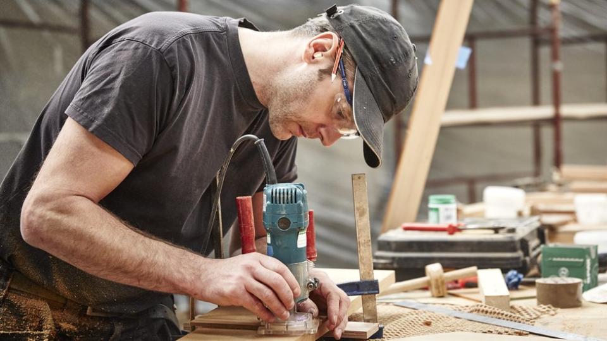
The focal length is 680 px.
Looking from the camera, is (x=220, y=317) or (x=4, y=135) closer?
(x=220, y=317)

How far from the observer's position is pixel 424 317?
6.01 feet

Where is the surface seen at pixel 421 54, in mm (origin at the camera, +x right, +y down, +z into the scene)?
(916, -901, 5277)

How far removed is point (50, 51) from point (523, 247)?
94.6 inches

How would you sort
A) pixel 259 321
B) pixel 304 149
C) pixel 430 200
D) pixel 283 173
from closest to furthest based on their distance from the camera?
1. pixel 259 321
2. pixel 283 173
3. pixel 430 200
4. pixel 304 149

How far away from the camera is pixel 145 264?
141 centimetres

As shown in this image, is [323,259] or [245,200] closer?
[245,200]

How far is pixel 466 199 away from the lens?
5.70 metres

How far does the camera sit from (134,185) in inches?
62.7

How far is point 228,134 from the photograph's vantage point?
5.61 ft

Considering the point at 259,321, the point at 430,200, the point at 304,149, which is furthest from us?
the point at 304,149

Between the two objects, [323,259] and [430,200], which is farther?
[323,259]

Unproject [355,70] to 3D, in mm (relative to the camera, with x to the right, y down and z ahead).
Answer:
(120, -230, 1560)

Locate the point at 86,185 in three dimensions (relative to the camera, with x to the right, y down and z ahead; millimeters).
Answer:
(-434, 31, 1357)

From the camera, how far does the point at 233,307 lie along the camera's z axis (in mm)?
1628

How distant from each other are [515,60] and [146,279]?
5.12m

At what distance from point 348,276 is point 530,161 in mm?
4457

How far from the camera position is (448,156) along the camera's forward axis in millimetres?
5605

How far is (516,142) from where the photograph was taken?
5973 mm

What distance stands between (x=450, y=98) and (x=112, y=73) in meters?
4.70

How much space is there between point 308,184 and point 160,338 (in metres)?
2.94

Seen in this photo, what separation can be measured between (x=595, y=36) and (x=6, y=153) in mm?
4942

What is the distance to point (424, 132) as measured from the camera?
301 cm
